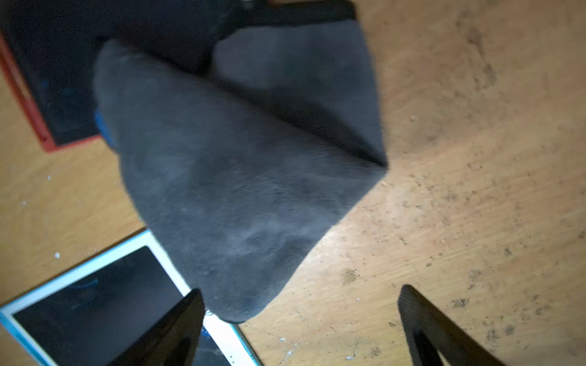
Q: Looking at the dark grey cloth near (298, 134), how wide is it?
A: 7.4 inches.
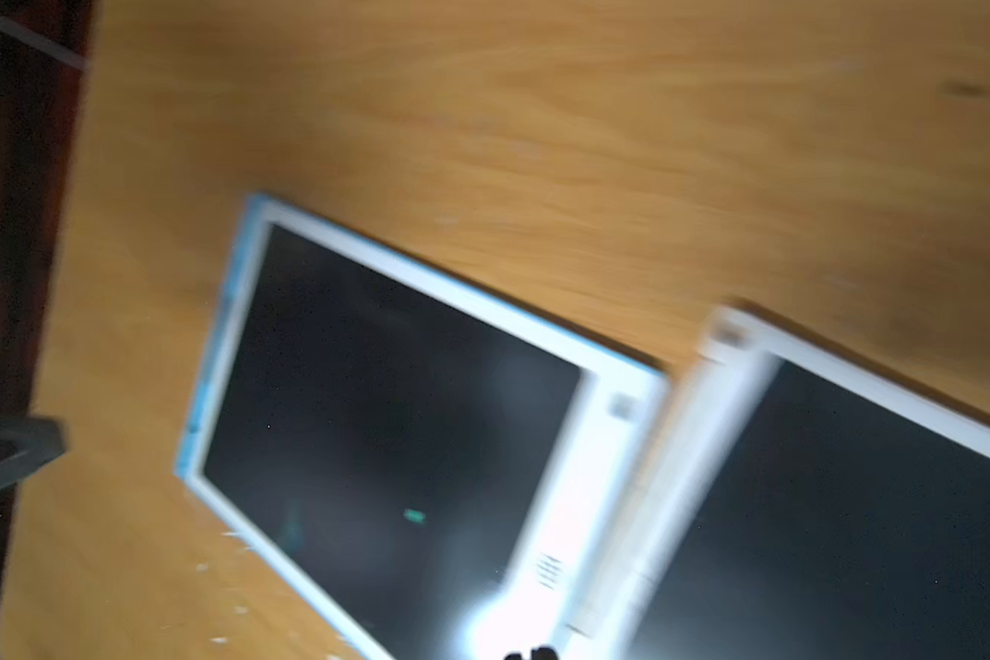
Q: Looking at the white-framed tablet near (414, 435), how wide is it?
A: 7.3 inches.
